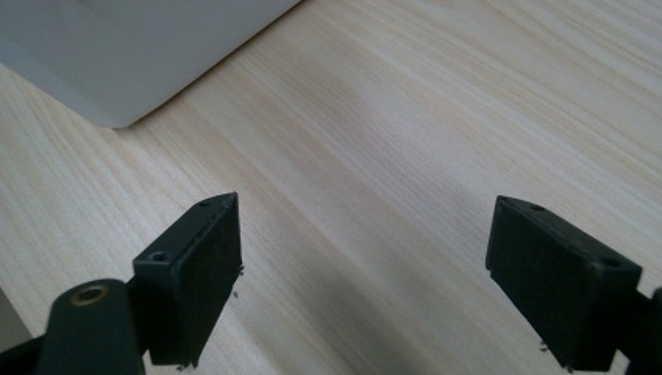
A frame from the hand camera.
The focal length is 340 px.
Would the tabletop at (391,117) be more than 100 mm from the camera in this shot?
yes
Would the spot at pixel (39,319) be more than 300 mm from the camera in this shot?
no
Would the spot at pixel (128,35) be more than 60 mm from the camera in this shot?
yes
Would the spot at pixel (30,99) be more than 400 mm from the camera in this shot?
no
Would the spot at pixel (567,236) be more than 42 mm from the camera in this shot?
yes
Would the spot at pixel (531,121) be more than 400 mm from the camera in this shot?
no
